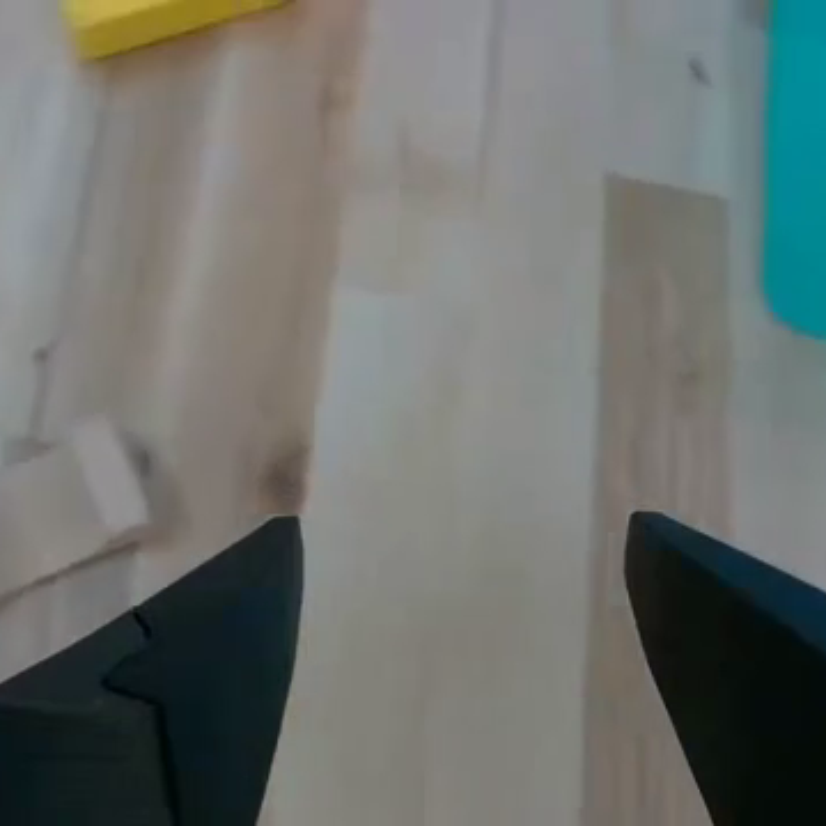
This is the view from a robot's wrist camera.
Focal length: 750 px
left or right the pale wooden block seen at 21,517 = Left
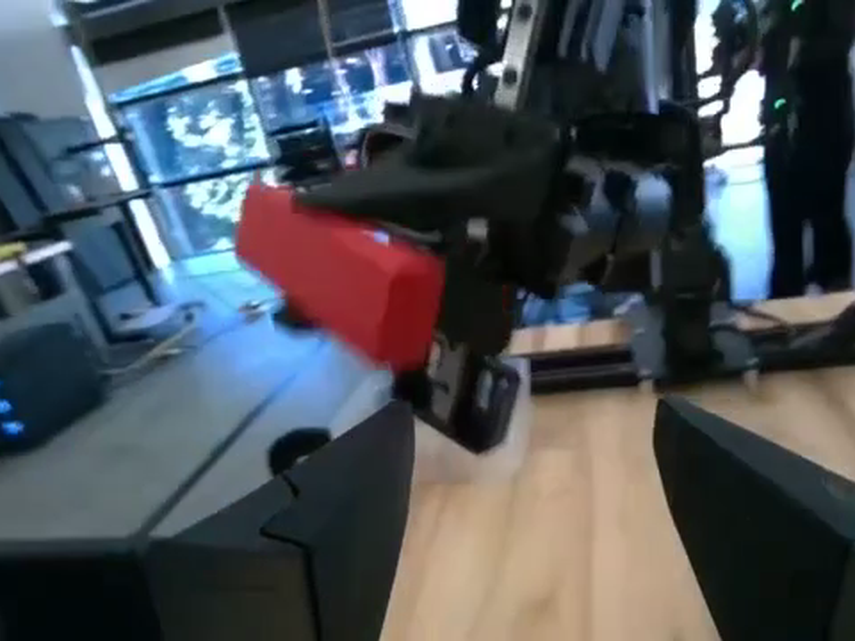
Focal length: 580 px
left or right the red block seen at 337,269 = Left
